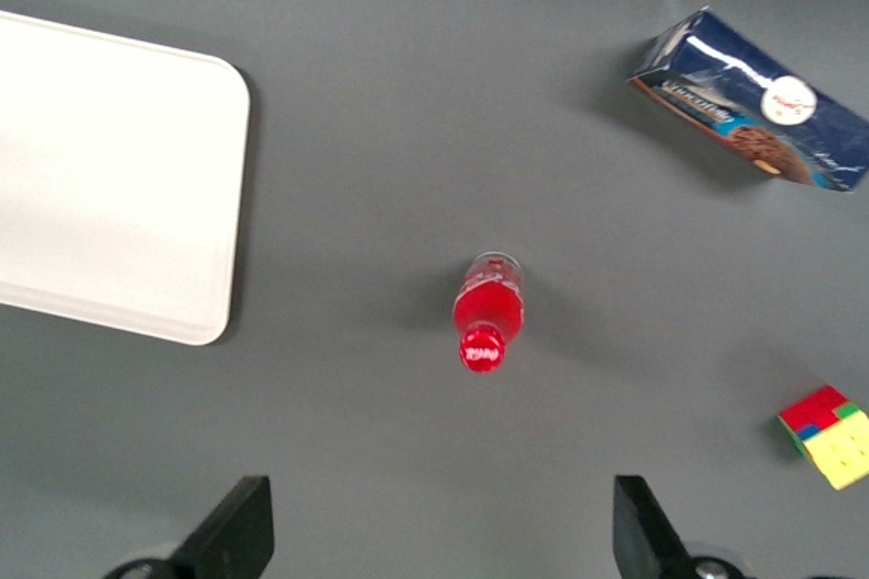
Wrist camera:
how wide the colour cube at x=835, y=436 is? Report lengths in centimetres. I'd say 6.1 cm.
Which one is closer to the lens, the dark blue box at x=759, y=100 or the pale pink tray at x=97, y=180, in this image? The dark blue box is closer to the camera.
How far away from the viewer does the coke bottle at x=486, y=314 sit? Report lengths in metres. About 0.403 m.
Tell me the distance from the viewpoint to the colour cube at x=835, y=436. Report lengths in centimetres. Estimated at 50.7 cm.
